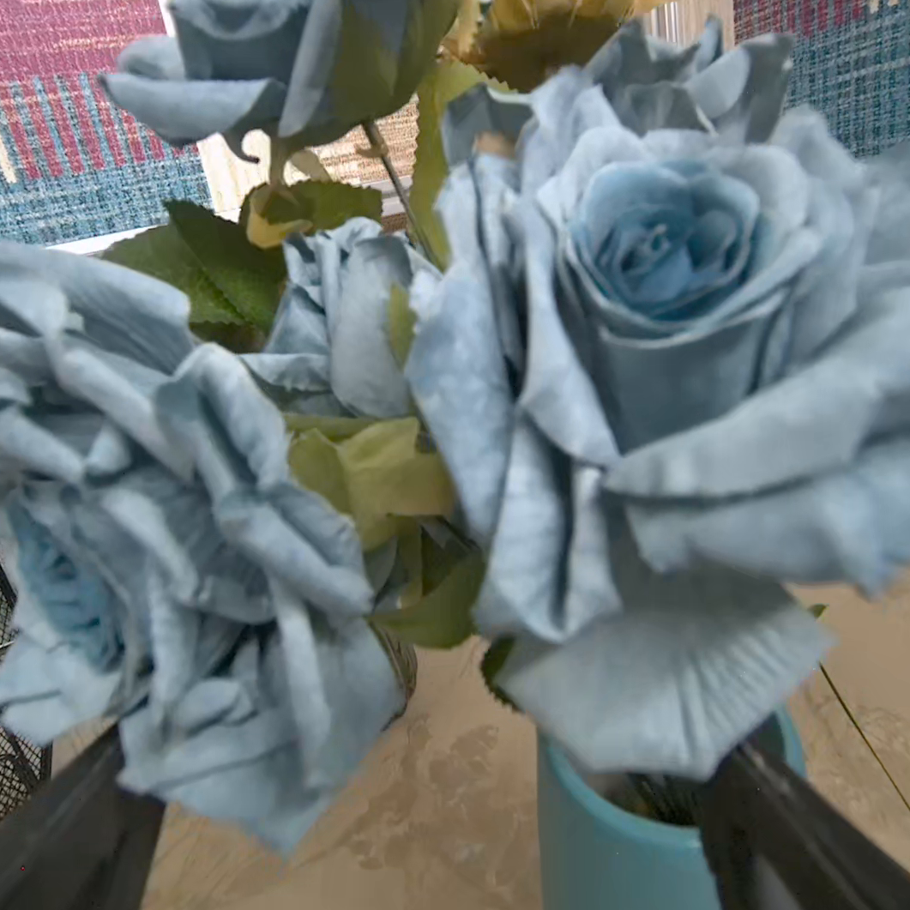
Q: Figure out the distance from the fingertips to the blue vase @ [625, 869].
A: 9.0 cm.
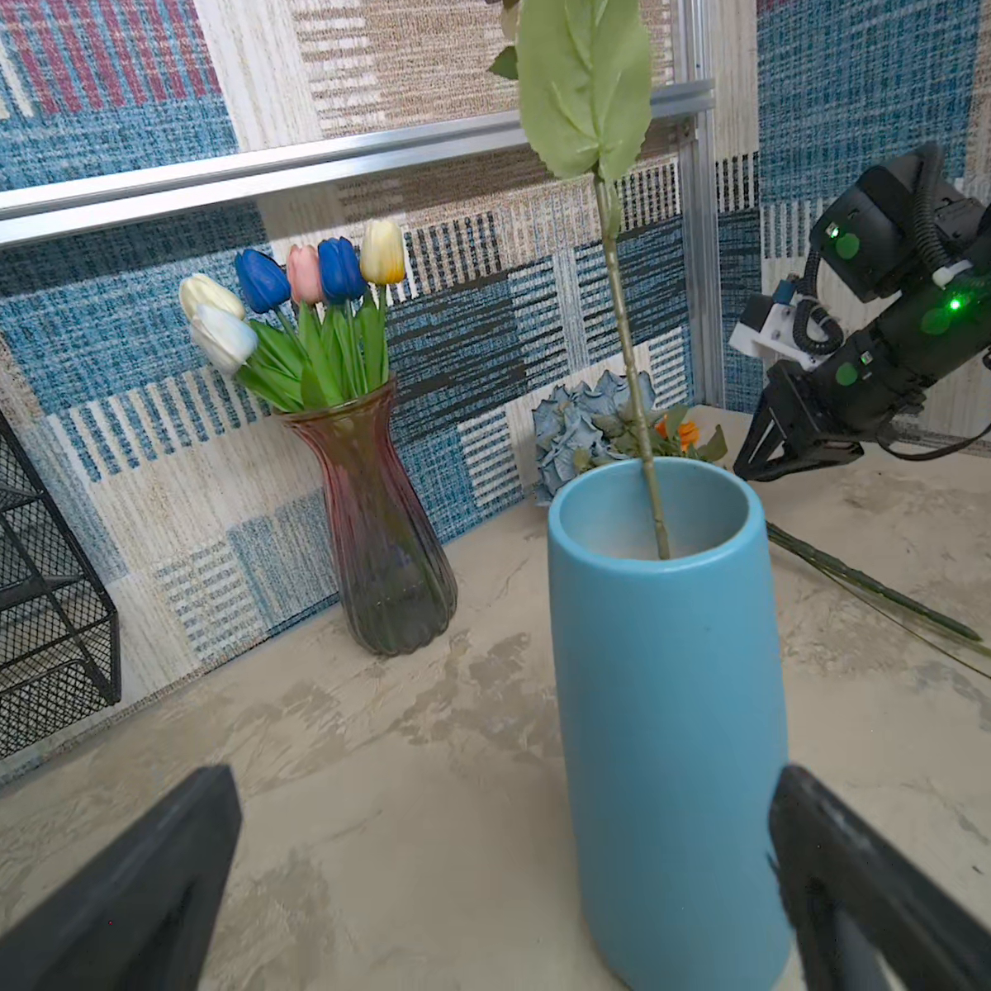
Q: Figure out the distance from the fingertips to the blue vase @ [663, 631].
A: 8.6 cm.
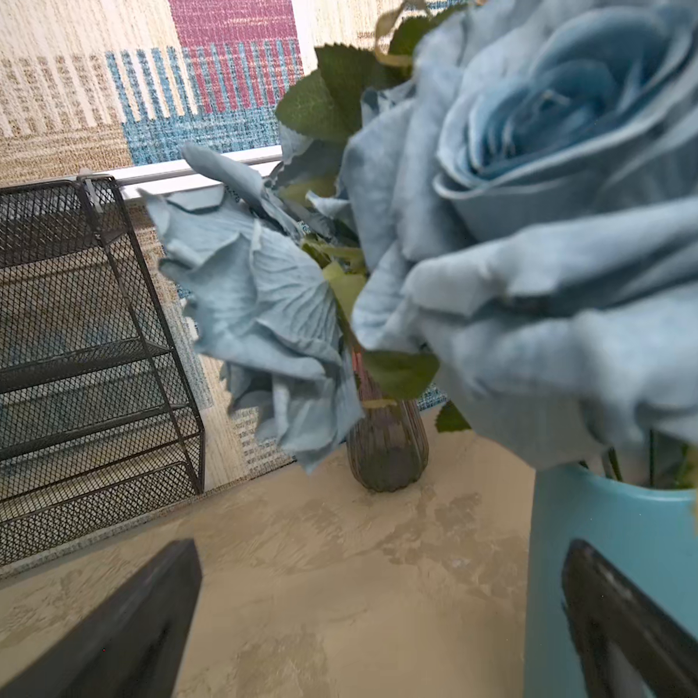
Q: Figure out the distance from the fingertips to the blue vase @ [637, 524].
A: 10.4 cm.
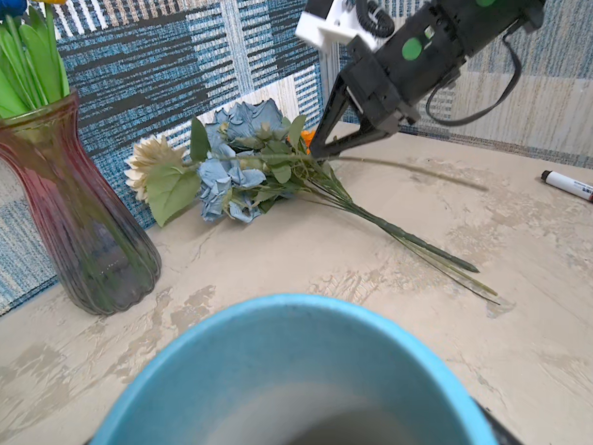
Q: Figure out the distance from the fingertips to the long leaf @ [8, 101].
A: 34.4 cm.
